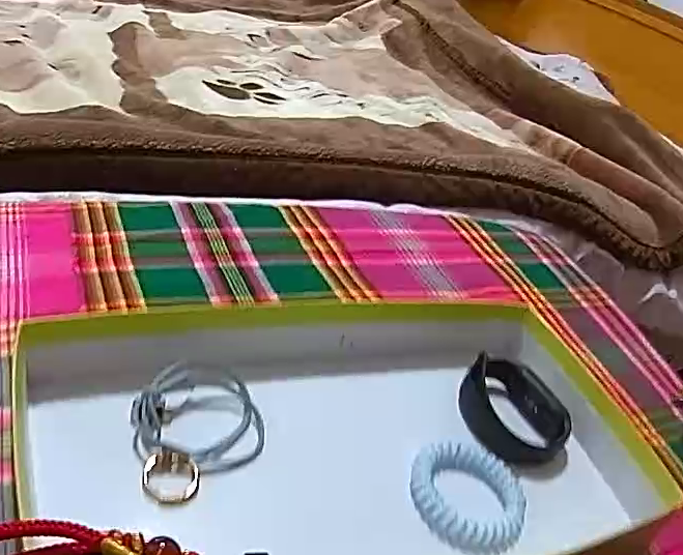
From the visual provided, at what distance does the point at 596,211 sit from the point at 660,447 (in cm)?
46.4

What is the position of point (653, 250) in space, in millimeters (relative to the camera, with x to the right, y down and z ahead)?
(435, -57, 812)

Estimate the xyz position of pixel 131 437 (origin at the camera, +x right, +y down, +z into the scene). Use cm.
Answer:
(-8.4, 6.3, 23.9)

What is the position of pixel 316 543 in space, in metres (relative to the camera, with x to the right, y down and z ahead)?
(-0.007, 0.097, 0.221)

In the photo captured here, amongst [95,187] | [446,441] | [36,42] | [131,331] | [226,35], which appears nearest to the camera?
[131,331]

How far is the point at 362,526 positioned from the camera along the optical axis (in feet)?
0.764

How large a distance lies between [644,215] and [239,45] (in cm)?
82.3

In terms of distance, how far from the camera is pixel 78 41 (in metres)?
1.021

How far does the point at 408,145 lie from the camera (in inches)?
32.25

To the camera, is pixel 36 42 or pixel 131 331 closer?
pixel 131 331

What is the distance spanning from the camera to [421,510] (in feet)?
0.805

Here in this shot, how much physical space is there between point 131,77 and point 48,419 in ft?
2.664

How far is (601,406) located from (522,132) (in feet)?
2.965

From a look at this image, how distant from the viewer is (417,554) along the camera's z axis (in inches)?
9.01

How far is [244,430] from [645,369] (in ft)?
0.991

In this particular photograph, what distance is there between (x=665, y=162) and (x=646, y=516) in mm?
902

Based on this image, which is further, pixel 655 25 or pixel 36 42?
pixel 655 25

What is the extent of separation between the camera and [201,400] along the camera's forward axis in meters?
0.268

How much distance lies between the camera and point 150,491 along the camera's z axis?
21.6 centimetres

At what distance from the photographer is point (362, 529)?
0.760ft

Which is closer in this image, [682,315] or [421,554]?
[421,554]

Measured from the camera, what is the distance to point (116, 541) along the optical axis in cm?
11.1

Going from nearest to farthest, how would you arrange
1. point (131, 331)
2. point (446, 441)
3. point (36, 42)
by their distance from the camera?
point (131, 331) → point (446, 441) → point (36, 42)
